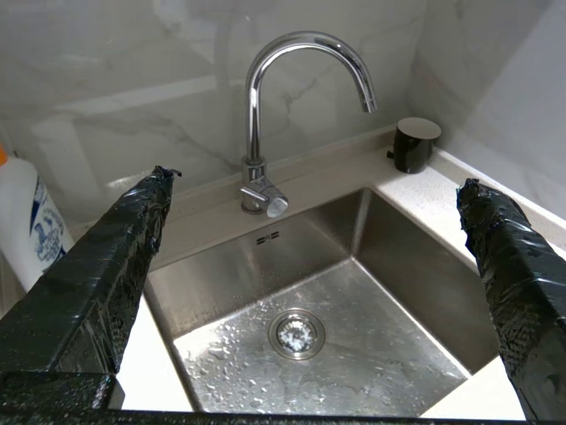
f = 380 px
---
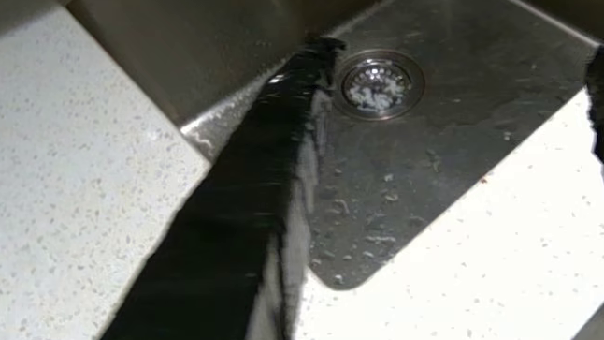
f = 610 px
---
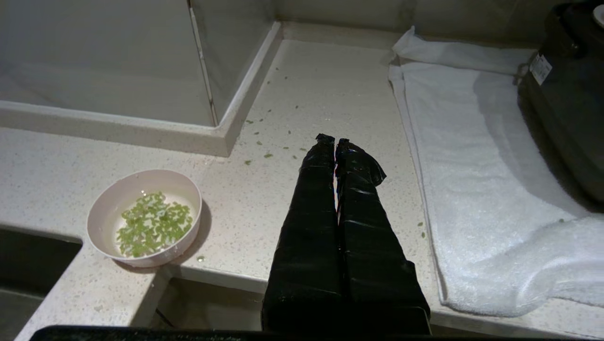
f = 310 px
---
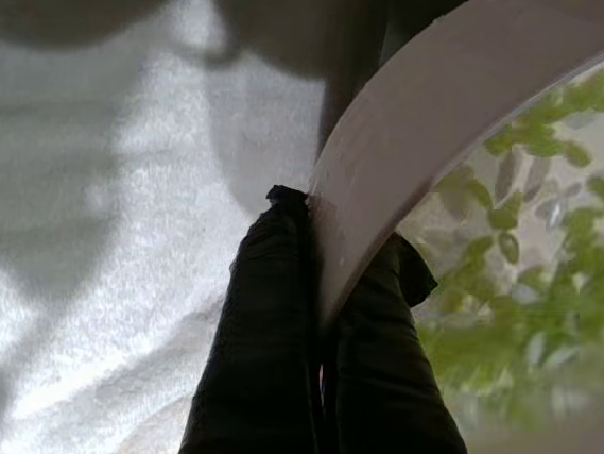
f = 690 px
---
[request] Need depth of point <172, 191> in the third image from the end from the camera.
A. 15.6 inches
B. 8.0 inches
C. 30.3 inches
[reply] A
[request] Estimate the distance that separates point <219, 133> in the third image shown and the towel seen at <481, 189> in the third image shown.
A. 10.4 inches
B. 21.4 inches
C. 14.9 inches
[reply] C
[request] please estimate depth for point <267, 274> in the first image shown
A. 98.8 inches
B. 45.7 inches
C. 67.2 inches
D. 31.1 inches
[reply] D
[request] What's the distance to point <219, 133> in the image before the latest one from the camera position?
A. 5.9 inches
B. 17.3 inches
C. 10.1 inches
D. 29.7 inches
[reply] B
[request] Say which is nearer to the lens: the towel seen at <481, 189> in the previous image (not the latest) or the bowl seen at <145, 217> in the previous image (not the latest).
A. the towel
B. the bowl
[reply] B
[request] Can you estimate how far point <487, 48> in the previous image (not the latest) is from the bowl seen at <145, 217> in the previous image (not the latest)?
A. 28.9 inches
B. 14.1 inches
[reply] A
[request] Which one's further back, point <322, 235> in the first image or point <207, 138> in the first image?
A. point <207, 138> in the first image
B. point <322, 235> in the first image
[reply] B
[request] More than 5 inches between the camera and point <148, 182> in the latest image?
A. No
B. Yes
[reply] B
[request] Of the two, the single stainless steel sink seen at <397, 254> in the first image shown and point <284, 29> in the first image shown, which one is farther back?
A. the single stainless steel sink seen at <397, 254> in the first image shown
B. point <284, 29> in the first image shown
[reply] A
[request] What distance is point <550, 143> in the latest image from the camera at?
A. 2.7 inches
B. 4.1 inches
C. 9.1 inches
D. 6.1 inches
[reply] D
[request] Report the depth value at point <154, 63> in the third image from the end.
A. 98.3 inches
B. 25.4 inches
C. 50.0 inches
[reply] B
